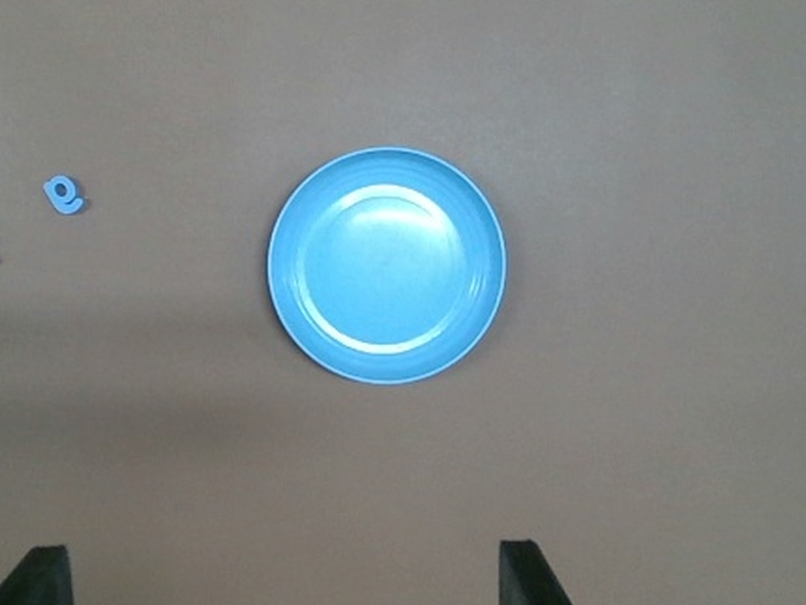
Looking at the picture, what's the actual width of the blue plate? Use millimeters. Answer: 197 mm.
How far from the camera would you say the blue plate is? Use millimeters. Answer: 620 mm.
